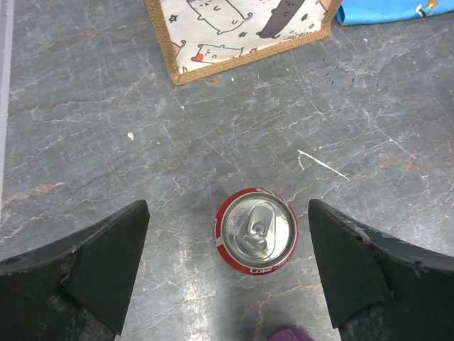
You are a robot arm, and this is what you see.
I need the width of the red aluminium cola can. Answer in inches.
2.4 inches
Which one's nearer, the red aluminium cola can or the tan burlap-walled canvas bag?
The red aluminium cola can
